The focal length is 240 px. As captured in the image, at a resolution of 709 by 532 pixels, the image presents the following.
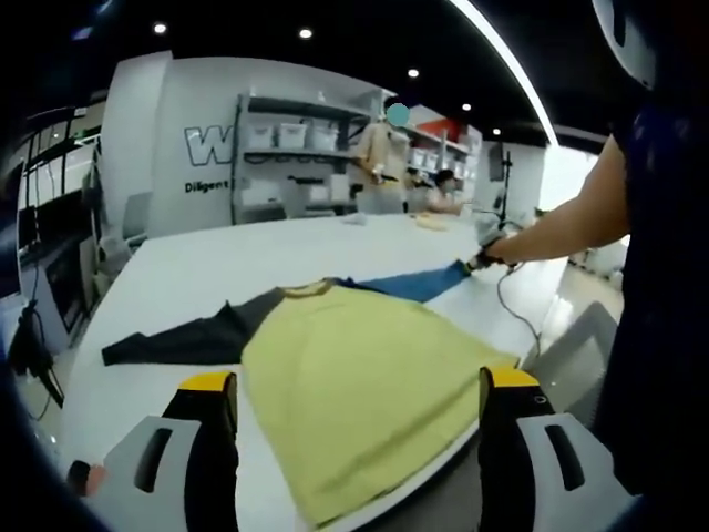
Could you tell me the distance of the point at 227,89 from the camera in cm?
179.0

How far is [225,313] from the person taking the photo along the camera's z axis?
0.355 m

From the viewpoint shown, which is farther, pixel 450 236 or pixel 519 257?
pixel 450 236

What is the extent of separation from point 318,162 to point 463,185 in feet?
9.758

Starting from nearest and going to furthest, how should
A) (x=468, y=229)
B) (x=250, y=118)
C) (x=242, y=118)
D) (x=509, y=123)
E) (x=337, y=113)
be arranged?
1. (x=468, y=229)
2. (x=242, y=118)
3. (x=250, y=118)
4. (x=337, y=113)
5. (x=509, y=123)

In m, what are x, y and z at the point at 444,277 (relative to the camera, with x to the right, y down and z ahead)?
(0.237, 0.035, 0.626)

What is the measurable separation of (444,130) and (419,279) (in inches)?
148.68

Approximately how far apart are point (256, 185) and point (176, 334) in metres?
2.162

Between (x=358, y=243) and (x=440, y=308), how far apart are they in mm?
471

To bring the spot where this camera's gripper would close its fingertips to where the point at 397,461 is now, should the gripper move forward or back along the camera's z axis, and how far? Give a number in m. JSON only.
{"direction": "forward", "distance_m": 0.048}

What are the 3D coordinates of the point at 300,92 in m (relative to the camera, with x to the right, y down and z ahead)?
(-0.744, -2.181, 2.327)

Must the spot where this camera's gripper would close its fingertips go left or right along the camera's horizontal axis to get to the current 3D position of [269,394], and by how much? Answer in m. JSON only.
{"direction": "left", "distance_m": 0.106}

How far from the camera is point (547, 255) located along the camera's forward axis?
354 mm

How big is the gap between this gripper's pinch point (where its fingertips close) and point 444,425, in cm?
19.0

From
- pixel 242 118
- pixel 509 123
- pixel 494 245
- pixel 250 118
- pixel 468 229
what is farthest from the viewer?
pixel 509 123

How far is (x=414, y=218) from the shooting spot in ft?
5.058

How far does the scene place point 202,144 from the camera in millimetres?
1894

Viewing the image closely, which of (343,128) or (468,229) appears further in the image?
(343,128)

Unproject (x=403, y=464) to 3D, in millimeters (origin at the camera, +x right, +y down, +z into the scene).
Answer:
(44, 199, 169)

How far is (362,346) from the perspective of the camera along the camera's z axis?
343 mm

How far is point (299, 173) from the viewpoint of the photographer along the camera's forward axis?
2.761 m

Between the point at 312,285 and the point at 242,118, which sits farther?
the point at 242,118

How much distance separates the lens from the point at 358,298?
0.472m

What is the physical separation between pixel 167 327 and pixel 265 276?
0.279m

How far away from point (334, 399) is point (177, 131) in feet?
9.340

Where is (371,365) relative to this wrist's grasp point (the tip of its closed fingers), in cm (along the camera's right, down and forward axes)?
(1.9, 8.8, 18.3)

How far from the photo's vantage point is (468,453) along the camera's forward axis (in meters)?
0.172
